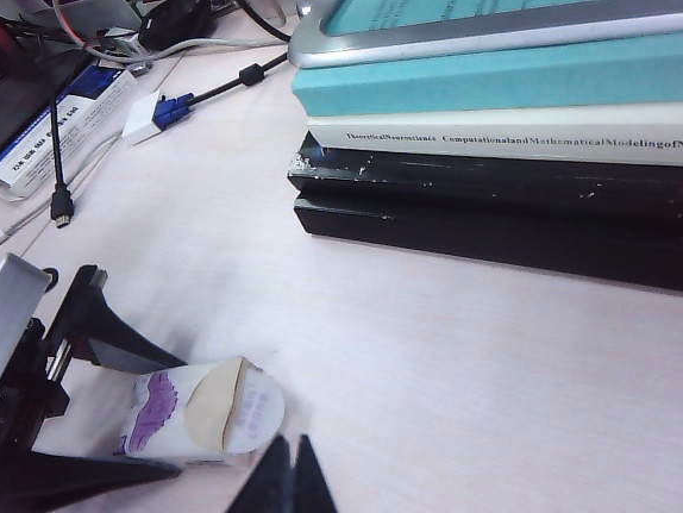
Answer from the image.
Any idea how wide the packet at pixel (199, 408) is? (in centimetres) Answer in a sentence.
The true width of the packet at pixel (199, 408) is 5.1 centimetres.
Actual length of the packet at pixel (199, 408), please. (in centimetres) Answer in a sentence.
The longest visible dimension of the packet at pixel (199, 408) is 9.0 centimetres.
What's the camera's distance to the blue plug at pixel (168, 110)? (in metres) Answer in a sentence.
The distance between the lens and the blue plug at pixel (168, 110) is 0.551 metres.
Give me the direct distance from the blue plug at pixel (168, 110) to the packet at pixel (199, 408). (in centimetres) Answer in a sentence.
A straight line from the blue plug at pixel (168, 110) to the packet at pixel (199, 408) would be 35.8 centimetres long.
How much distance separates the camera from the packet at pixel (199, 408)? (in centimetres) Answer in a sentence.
The distance between the lens and the packet at pixel (199, 408) is 28.6 centimetres.
